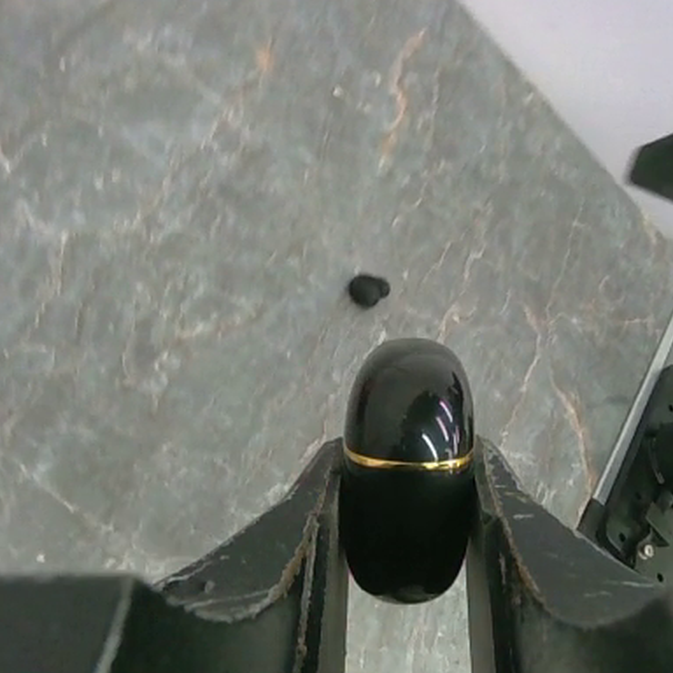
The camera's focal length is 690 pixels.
I'm curious how wide the tiny black earbud at x=407, y=489 is. (Unit: cm) Round it. Tell me briefly.
=> Side to side, the width of the tiny black earbud at x=407, y=489 is about 2 cm.
What's the overall length of the tiny black earbud at x=407, y=489, in cm? Round it. Tell me briefly.
=> The overall length of the tiny black earbud at x=407, y=489 works out to 5 cm.
